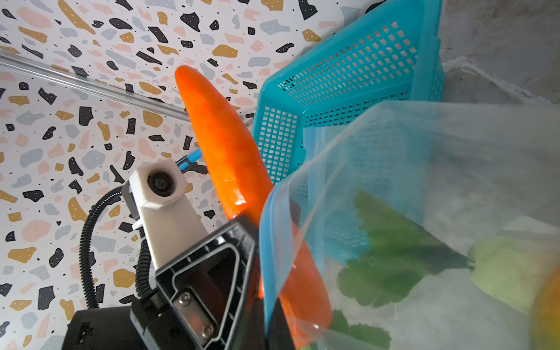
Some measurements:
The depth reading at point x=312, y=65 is 36.5 cm.
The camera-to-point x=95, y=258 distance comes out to 65.2 cm.
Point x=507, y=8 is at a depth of 25.3 cm.
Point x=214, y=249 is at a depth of 11.2 cm.
